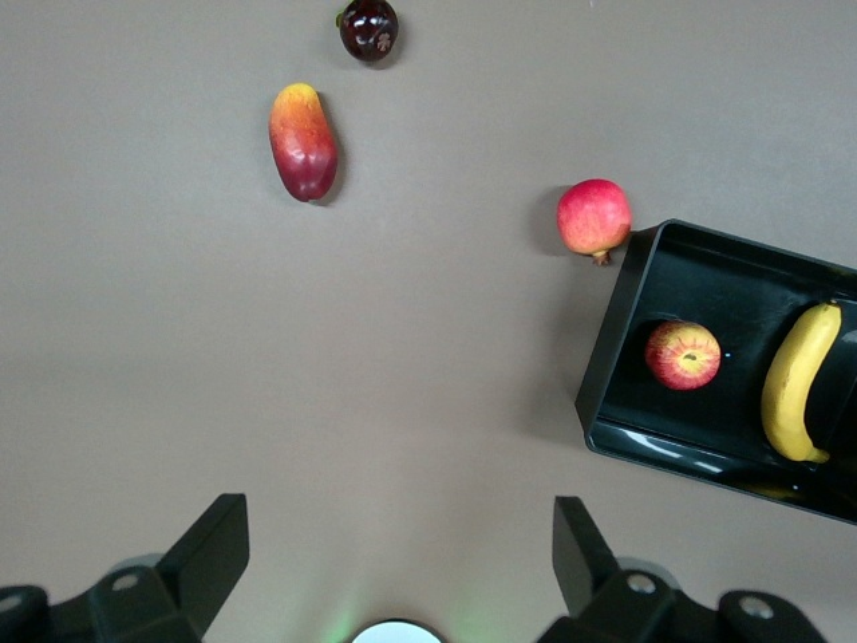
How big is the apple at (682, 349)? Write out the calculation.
Real size ≈ 7.3 cm
Edge pixels: (682, 322), (682, 390)
Apparent size = 390 − 322 = 68 px
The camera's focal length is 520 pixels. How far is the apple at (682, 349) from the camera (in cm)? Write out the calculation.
Distance = focal length × real size / apparent size = 520 × 7.3 / 68 = 55.8 cm
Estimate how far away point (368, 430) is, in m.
0.648
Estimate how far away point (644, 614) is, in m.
0.095
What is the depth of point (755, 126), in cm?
55.7
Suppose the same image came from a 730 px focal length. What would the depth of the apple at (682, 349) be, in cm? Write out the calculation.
Distance = focal length × real size / apparent size = 730 × 7.3 / 68 = 78.4 cm
